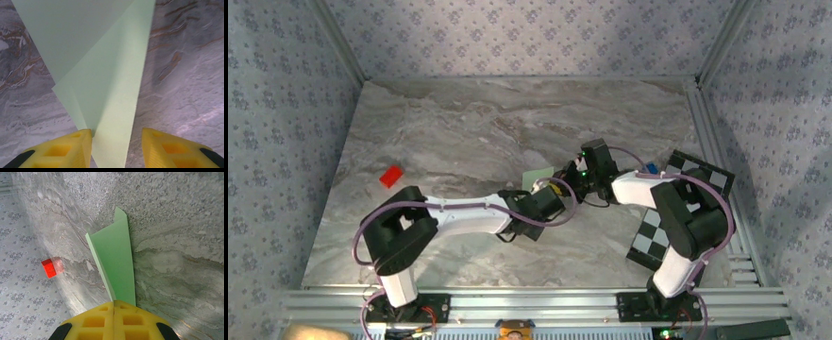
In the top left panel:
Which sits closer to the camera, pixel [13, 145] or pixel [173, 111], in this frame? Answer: Pixel [173, 111]
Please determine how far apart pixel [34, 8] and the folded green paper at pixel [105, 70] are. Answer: About 0.080 meters
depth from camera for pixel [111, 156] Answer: About 0.109 meters
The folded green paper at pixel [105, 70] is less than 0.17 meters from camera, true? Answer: Yes
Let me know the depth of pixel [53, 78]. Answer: About 0.114 meters
